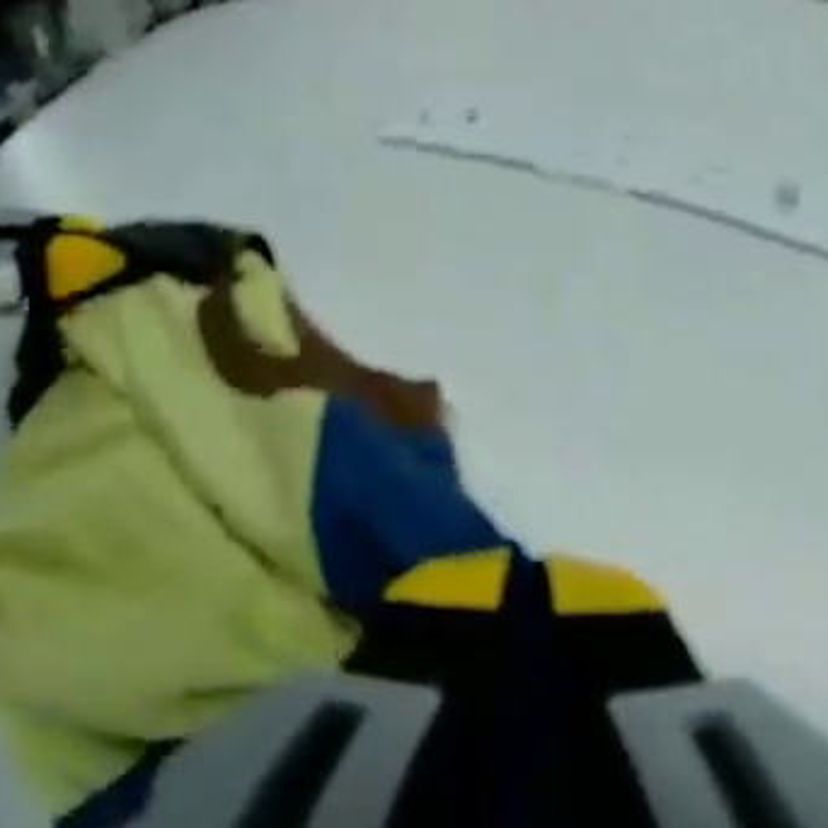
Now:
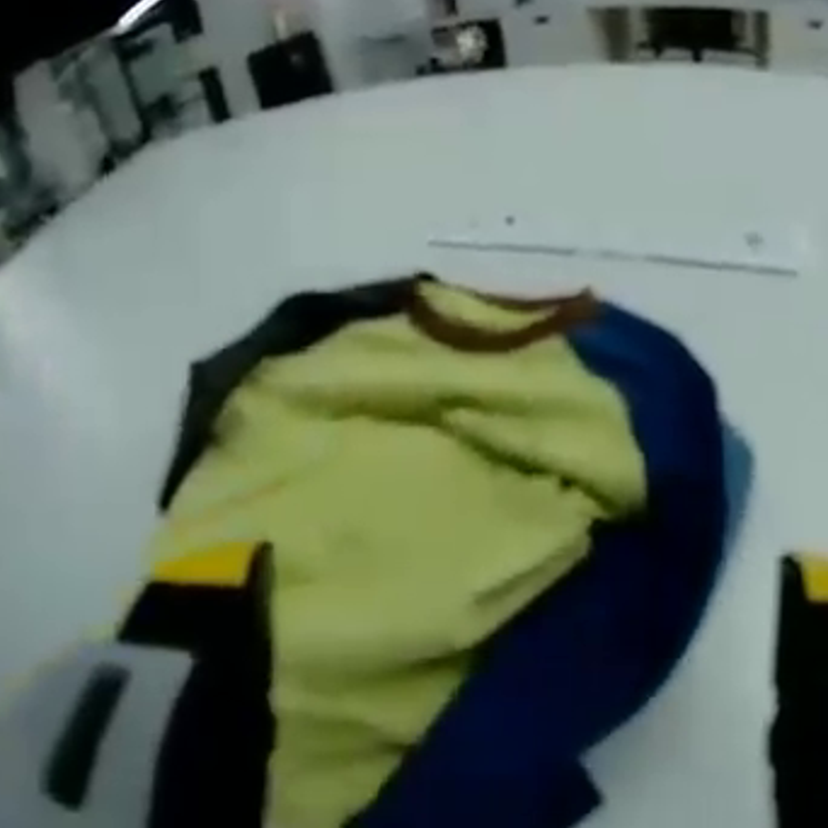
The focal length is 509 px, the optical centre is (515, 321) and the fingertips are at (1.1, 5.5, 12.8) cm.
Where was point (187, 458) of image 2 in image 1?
[36, 388]
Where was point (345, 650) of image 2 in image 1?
[56, 688]
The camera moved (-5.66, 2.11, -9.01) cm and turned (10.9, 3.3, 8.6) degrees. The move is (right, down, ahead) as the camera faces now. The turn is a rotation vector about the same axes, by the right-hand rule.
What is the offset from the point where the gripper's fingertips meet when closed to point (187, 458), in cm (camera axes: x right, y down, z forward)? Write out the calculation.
In image 1: (36, 388)
Lens distortion: too large to triangulate
Depth by eye ≈ 26.2 cm
Right of the camera ≈ -20.5 cm
Down from the camera ≈ 8.6 cm
Offset = (right, down, depth) - fingertips = (-20.5, 8.6, 26.2) - (1.1, 5.5, 12.8) = (-21.6, 3.1, 13.4) cm
Between the fingers? no
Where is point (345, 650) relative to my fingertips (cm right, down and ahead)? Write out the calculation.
In image 1: (56, 688)
Lens distortion: too large to triangulate
Depth by eye ≈ 14.2 cm
Right of the camera ≈ -5.9 cm
Down from the camera ≈ 11.3 cm
Offset = (right, down, depth) - fingertips = (-5.9, 11.3, 14.2) - (1.1, 5.5, 12.8) = (-7.0, 5.8, 1.4) cm
Between the fingers? no
